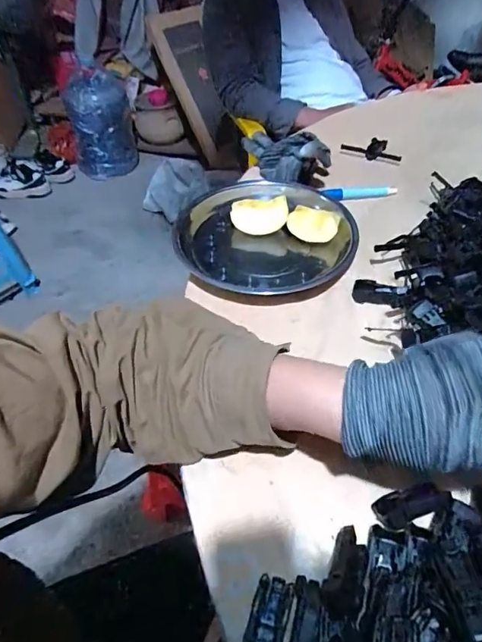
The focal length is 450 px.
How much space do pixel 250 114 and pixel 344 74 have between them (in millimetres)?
304

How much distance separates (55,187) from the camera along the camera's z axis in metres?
2.25

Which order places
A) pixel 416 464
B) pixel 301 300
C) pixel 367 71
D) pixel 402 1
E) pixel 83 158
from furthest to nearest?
1. pixel 83 158
2. pixel 402 1
3. pixel 367 71
4. pixel 301 300
5. pixel 416 464

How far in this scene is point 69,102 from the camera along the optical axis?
211.7 centimetres

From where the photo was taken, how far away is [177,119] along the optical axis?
2436 mm

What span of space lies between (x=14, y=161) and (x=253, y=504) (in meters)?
2.38

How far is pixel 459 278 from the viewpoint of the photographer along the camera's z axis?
34.2 centimetres

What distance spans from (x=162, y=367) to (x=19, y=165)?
231.6cm

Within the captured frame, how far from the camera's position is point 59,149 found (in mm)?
2572

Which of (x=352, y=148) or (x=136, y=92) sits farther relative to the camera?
(x=136, y=92)

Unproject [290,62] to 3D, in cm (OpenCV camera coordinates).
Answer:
(14.3, -75.2, 123.1)

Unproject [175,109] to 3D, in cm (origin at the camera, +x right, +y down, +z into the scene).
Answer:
(-35.4, -116.1, 238.4)

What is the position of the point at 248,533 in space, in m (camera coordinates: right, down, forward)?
(0.006, 0.130, 0.289)

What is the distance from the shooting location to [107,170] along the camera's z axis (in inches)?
92.10

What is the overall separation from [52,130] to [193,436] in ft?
9.07

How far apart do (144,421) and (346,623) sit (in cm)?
16.2

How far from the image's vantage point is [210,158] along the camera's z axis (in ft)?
8.60

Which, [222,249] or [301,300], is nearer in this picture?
[301,300]

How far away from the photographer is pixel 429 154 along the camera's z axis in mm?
617

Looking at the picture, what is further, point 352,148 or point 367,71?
point 367,71

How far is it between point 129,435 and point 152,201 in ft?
5.89

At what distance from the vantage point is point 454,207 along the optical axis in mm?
453

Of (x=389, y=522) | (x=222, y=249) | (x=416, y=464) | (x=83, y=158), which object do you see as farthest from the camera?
(x=83, y=158)
